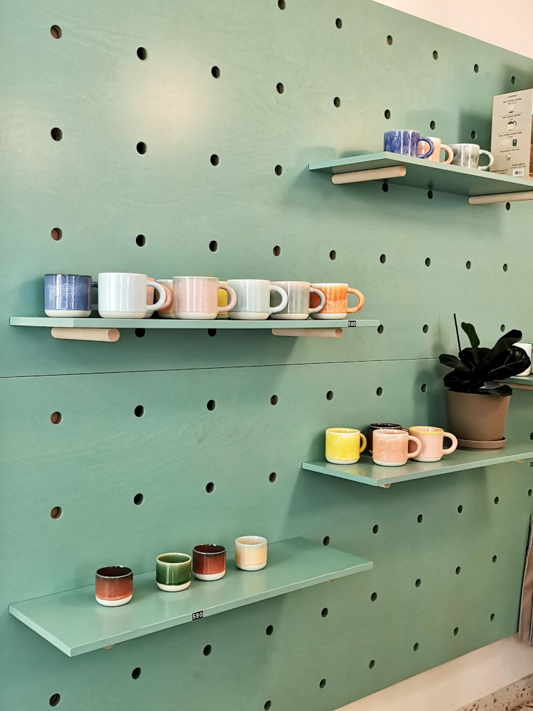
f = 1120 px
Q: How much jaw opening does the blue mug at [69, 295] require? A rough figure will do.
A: 0.1 m, roughly.
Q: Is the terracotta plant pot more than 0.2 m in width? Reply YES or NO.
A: NO
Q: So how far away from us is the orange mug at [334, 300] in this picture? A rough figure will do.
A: It's about 2.1 m away.
